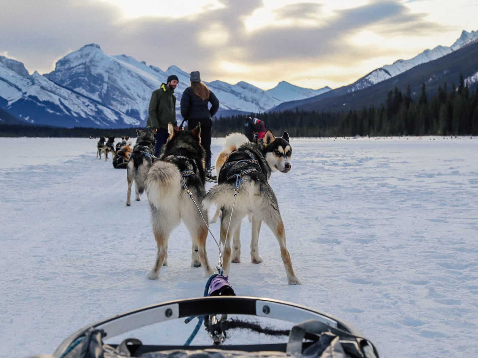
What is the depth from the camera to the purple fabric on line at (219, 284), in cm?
223.6
